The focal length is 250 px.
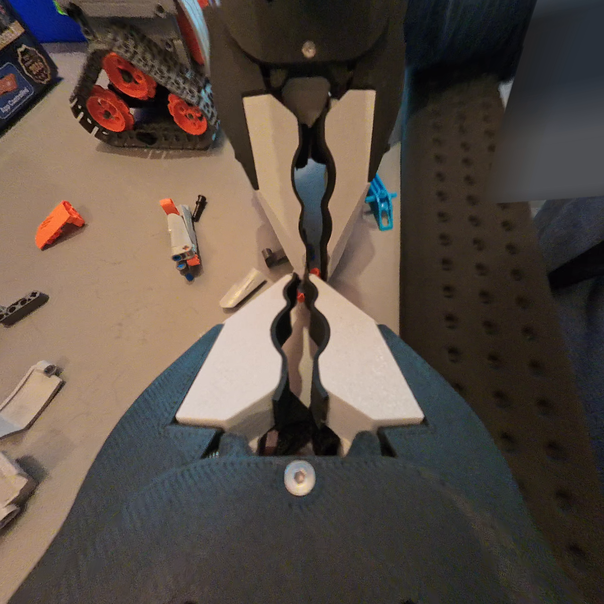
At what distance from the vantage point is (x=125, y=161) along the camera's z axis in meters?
0.25

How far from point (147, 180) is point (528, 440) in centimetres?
34.5

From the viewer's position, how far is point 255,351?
0.08 m

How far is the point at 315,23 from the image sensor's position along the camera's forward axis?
10.8 centimetres

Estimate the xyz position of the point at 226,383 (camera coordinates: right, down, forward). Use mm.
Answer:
(-21, 23, 72)

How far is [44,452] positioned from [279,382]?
7.07 inches

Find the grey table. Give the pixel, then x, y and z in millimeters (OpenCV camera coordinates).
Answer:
(131, 196), at (-157, -97, 233)

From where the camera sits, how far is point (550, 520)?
0.12m

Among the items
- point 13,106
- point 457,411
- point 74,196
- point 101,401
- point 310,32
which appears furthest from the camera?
point 13,106

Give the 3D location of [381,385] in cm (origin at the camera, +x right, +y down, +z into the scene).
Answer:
(2.3, 2.4, 7.2)

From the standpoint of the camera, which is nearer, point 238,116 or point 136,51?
point 238,116

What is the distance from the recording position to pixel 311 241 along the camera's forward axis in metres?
0.21

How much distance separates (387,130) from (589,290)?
173 mm

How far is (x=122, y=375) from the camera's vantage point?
0.17 meters

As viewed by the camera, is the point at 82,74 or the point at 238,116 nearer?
the point at 238,116

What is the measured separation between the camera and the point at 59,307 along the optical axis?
0.19m

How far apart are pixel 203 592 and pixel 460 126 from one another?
33.1cm

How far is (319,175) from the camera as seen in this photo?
0.795ft
